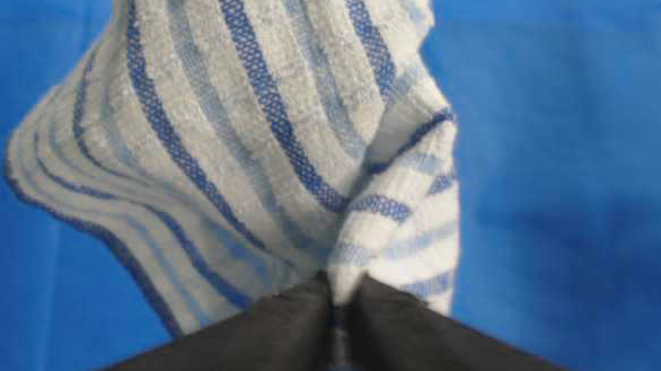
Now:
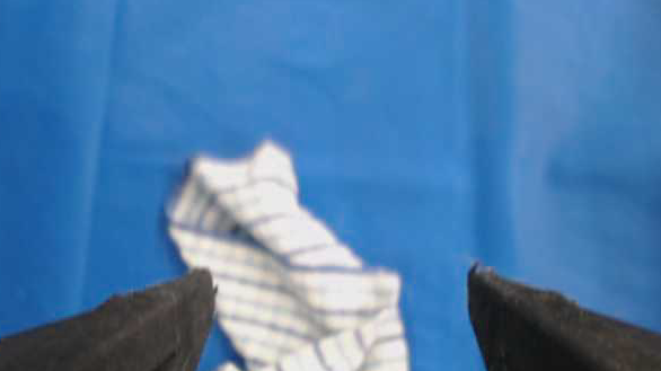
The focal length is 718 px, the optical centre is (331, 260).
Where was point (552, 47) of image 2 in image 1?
[478, 104]
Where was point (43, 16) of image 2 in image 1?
[11, 81]
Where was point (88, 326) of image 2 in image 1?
on the gripper
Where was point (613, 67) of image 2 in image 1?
[534, 119]
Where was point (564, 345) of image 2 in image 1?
on the gripper
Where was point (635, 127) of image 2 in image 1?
[556, 173]
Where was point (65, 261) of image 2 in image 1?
[30, 305]
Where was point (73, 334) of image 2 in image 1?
on the gripper
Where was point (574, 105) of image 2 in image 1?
[500, 154]
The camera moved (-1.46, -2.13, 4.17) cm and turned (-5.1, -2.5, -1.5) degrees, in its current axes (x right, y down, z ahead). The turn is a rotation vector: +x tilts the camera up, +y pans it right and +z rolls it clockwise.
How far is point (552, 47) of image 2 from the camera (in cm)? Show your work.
Same point in image 1: (478, 104)
Lens distortion: small
Without the rotation = (478, 104) rotated by (5.1, 2.5, 1.5) degrees = (520, 38)
Disparity in x = 520 - 552 = -32 px
Pixels from centre = 520 - 331 = 189 px
Depth = (focal length × move right - pixels from centre × move ahead) / disparity = (718 × (-1.46) - 189 × 4.17) / (-32) = (-1048.28 - 788.13) / (-32) = -1836.41 / (-32) = 57.4 cm
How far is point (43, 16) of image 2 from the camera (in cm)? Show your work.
Same point in image 1: (11, 81)
Lens distortion: small
Without the rotation = (11, 81) rotated by (5.1, 2.5, 1.5) degrees = (45, 7)
Disparity in y = 7 - 16 = -9 px, too small to triangulate
Depth ≈ 58.9 cm
